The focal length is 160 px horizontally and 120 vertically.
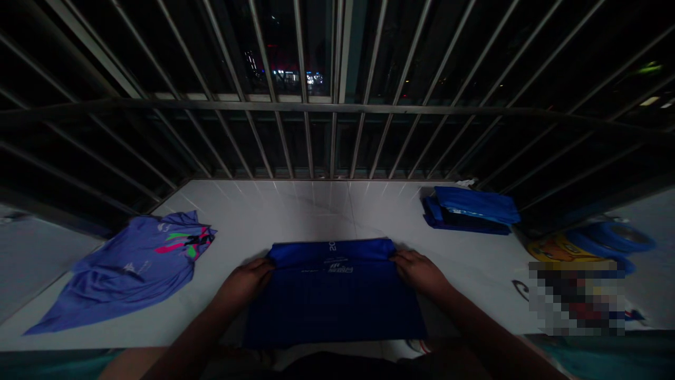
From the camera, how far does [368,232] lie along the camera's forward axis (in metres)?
0.604

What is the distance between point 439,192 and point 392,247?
34.2 cm

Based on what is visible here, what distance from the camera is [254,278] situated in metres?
0.388

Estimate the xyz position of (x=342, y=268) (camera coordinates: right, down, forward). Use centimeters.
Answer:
(2.7, 32.2, 47.7)

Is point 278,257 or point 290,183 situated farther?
point 290,183

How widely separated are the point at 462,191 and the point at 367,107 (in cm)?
54.7

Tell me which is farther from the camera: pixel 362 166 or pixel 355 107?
pixel 362 166

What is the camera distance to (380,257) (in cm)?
49.7

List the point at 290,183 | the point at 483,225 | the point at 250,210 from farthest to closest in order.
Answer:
the point at 250,210 → the point at 290,183 → the point at 483,225

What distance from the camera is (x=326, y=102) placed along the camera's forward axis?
0.564 m

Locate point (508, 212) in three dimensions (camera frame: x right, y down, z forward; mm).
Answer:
(613, 126, 569)

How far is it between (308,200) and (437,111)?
0.813m

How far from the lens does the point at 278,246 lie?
537 millimetres

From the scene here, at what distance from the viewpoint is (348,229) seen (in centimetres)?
59.0

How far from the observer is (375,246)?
1.714 ft

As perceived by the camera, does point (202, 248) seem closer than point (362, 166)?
Yes

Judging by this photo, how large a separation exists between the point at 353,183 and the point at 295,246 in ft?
1.666

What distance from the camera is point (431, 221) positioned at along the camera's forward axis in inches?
24.44

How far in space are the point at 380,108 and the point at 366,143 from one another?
30.6 cm

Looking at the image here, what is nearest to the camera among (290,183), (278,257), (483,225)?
(278,257)

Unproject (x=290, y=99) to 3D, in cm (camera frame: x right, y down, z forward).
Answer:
(-15.2, -40.5, 58.7)

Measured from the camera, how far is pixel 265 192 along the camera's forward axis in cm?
92.5

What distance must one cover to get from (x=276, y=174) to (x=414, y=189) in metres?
0.756
